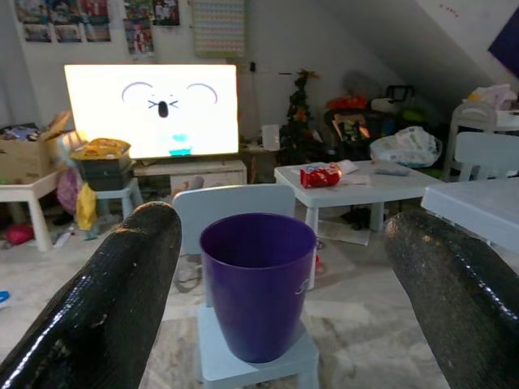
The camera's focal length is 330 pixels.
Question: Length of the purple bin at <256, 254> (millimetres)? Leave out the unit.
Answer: 361

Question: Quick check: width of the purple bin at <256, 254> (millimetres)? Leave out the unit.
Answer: 235

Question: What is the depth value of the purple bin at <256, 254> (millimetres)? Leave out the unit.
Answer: 906

